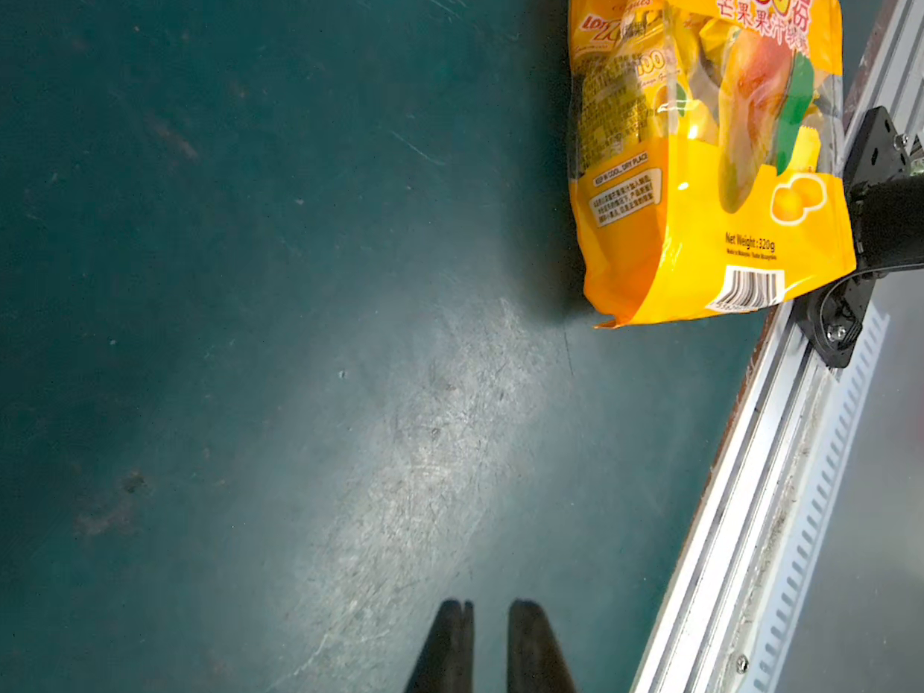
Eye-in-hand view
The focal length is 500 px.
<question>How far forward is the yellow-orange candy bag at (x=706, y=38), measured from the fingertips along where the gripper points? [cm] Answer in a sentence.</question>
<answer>The axial distance from the jaws to the yellow-orange candy bag at (x=706, y=38) is 18.0 centimetres.</answer>
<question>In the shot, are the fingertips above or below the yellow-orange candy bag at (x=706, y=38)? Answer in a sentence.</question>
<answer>In the shot, the fingertips are below the yellow-orange candy bag at (x=706, y=38).</answer>
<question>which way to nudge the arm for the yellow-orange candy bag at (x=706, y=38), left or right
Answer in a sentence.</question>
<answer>With respect to the fingers, the yellow-orange candy bag at (x=706, y=38) is located on the right.</answer>
